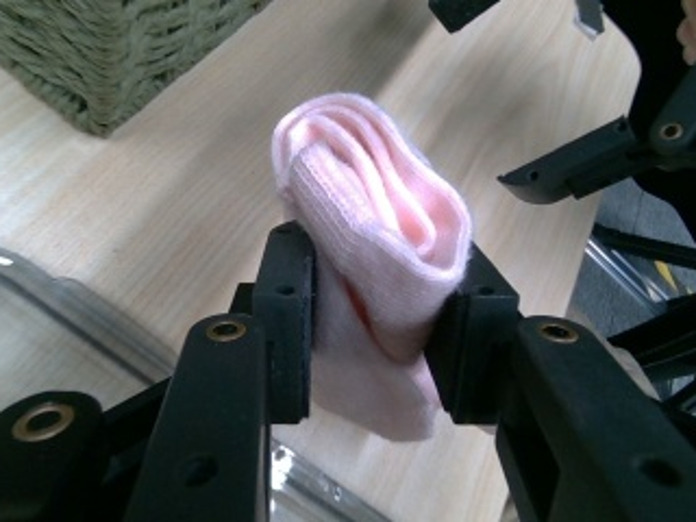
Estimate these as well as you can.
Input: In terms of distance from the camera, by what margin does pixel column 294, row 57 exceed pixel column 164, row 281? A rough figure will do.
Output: About 5 centimetres.
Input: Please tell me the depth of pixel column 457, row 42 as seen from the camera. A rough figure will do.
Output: About 25 centimetres.
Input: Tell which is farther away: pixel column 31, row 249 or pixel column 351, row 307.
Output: Pixel column 31, row 249.
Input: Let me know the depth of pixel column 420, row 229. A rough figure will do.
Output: About 9 centimetres.
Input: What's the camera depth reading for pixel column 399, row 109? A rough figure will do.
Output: About 22 centimetres.
